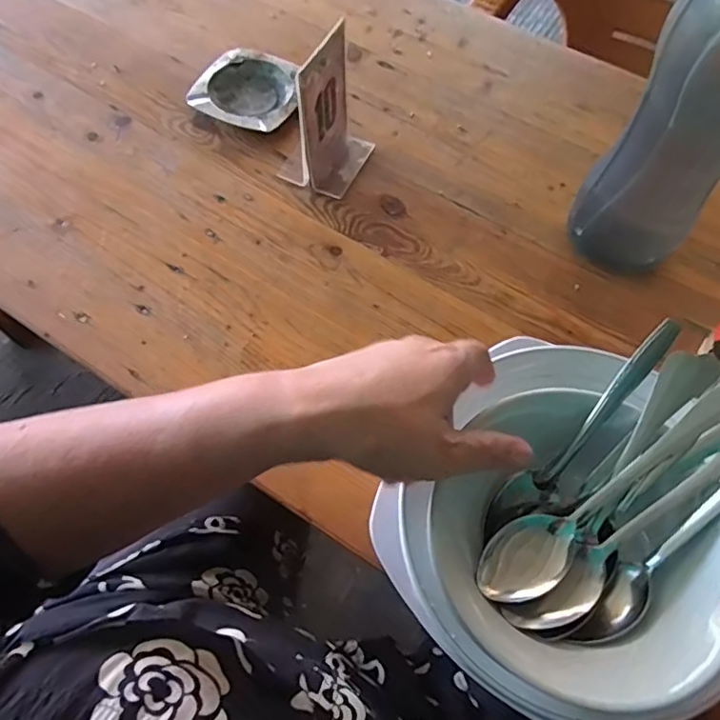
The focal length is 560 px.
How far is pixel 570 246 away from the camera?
1.705ft

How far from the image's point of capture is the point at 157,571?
0.46 metres

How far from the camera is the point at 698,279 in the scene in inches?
20.14

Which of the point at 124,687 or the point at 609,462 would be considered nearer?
the point at 124,687

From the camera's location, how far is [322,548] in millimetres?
966

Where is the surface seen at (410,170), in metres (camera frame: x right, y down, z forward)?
(0.051, -0.187, 0.557)

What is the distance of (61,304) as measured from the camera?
485 millimetres

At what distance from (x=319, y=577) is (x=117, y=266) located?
0.66m

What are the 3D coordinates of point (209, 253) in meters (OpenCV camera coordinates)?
(-0.138, -0.097, 0.512)

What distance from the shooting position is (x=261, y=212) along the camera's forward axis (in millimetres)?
533

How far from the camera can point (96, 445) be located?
0.839 feet

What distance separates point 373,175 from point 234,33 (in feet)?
0.88

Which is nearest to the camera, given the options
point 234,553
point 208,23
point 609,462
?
point 609,462

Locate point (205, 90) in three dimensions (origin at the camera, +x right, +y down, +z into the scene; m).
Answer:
(-0.161, -0.281, 0.584)

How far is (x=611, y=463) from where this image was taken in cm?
32.0

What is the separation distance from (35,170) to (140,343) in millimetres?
233

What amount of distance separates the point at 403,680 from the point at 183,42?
68.6 cm

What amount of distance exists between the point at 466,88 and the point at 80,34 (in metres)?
0.44

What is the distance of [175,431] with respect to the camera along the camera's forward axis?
0.829 ft

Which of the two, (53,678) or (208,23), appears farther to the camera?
(208,23)

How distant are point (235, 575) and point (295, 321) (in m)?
0.22

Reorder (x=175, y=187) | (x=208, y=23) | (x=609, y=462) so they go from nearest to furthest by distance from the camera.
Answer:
(x=609, y=462) < (x=175, y=187) < (x=208, y=23)

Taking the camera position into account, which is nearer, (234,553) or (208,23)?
(234,553)
